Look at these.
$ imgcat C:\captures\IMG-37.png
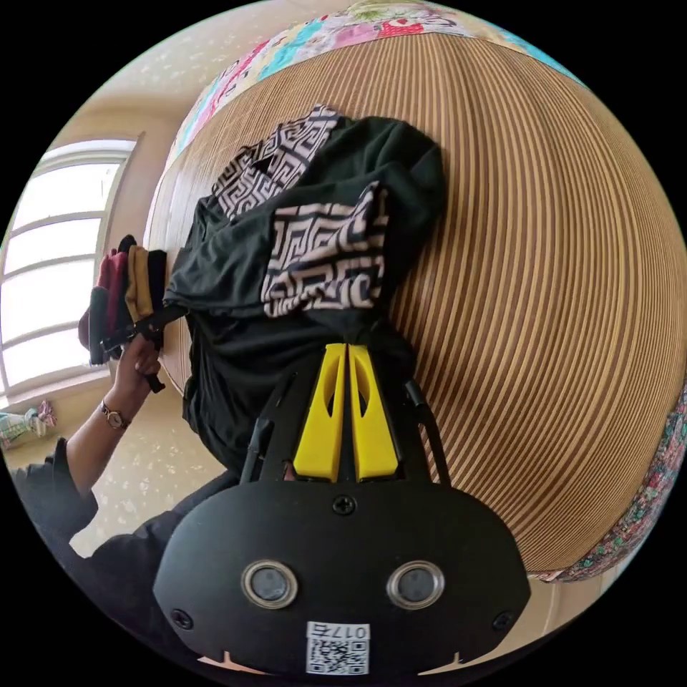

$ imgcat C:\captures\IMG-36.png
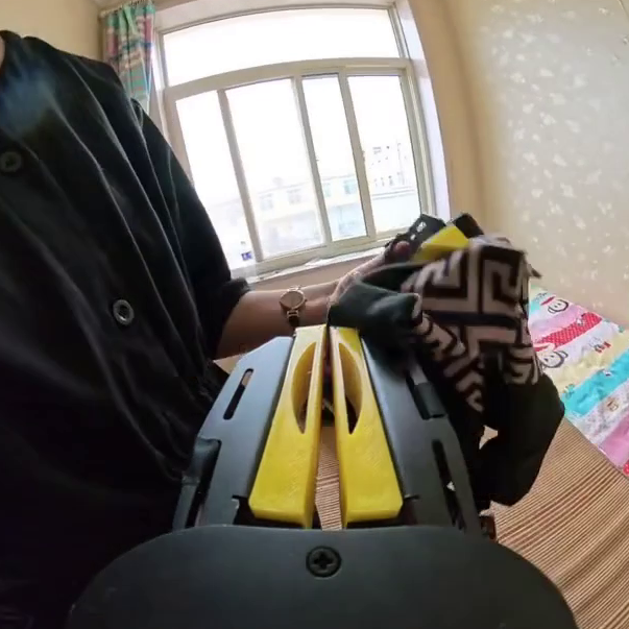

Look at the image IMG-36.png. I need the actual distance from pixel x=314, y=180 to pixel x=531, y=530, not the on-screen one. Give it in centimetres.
222.2 cm

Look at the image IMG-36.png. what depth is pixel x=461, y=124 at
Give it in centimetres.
185.1 cm

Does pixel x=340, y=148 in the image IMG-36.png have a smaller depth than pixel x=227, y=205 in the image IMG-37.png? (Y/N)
N

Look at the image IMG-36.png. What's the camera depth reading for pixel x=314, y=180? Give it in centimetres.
202.3 cm

